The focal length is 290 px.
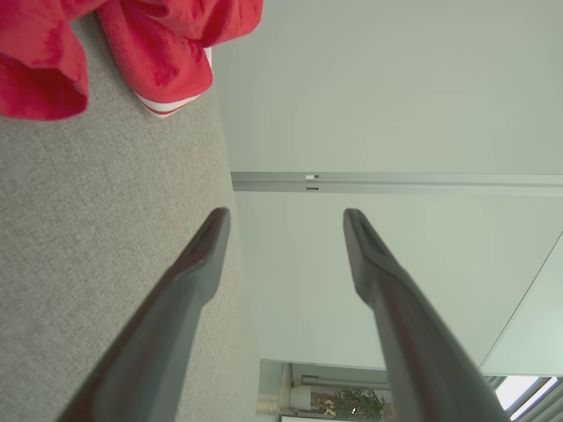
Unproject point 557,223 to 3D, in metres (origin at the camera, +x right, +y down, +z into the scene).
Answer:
(0.678, 0.031, 0.691)

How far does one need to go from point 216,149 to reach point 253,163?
371 mm

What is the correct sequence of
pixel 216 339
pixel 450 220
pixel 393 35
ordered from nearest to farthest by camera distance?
pixel 216 339
pixel 393 35
pixel 450 220

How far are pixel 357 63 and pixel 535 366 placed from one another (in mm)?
1267

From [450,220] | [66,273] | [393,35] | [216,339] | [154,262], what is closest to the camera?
[66,273]

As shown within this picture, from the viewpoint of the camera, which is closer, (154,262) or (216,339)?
(154,262)

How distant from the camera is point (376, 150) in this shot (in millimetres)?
656

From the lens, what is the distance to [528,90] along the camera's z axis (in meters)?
0.539

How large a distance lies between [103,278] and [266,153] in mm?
559

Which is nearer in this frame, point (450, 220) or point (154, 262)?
point (154, 262)

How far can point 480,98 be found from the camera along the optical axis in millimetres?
563

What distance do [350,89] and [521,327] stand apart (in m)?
0.965

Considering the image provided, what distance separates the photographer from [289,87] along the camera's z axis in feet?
1.962

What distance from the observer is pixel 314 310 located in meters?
1.020

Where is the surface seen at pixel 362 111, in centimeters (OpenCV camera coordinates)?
(17.3, -21.4, 60.9)

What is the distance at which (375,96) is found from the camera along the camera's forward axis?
58.9cm

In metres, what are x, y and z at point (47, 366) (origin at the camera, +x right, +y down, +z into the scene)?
(-0.110, 0.073, 0.130)

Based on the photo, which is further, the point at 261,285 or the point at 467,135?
the point at 261,285

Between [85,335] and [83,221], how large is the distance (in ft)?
0.204

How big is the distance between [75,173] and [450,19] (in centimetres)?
63.1

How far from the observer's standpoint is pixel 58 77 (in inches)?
3.77

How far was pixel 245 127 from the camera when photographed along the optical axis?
65.7 cm

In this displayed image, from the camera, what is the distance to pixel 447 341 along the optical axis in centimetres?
6.3
